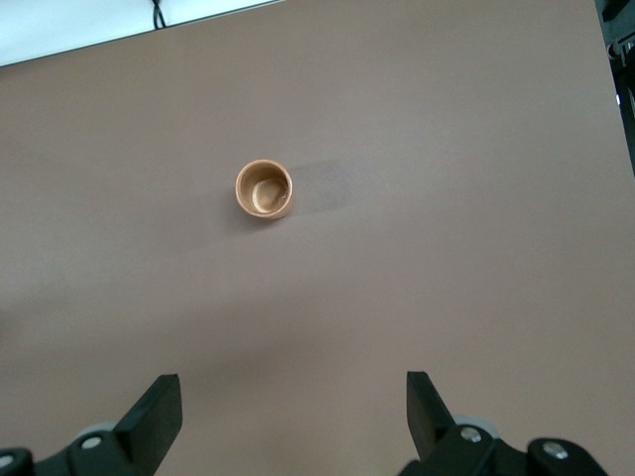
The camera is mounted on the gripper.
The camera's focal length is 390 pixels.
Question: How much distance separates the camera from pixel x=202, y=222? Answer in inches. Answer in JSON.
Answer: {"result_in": 26}

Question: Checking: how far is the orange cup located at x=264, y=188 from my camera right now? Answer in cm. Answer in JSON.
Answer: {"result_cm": 65}

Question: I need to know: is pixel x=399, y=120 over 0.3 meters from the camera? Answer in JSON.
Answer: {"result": true}

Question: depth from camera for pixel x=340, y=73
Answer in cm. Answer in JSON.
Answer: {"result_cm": 66}

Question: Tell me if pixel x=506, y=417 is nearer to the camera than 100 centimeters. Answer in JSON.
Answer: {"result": true}

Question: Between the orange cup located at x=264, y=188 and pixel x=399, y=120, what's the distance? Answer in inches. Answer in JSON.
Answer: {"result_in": 10}

